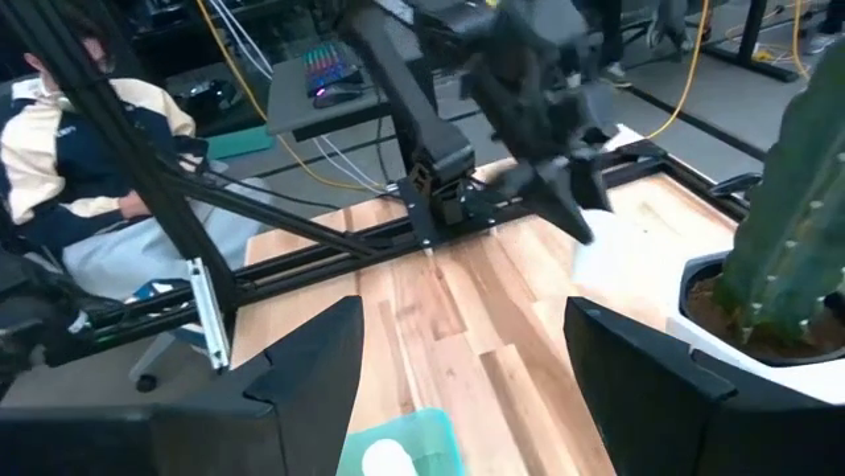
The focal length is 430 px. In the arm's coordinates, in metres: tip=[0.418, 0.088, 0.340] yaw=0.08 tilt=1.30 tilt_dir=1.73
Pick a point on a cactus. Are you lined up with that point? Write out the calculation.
Cactus: pixel (784, 263)
Where the gripper would land if it went straight down: below the image
Offset right in the image ≈ 0.192 m
Offset up in the image ≈ 0.140 m
Image right, in the arm's axes = (cos(yaw), sin(yaw)) = (cos(0.08), sin(0.08)) = (0.997, 0.080)
Image up, in the arm's axes = (-sin(yaw), cos(yaw)) = (-0.080, 0.997)
Move = offset right × image right + offset up × image up = 0.192 × (0.997, 0.080) + 0.140 × (-0.080, 0.997) = (0.180, 0.155) m
Goal = tip + move = (0.418, 0.088) + (0.180, 0.155) = (0.598, 0.243) m
Length of the move = √(0.180² + 0.155²) = 0.238 m
Lined up (within 0.02 m)? 0.238 ≥ 0.02, so no
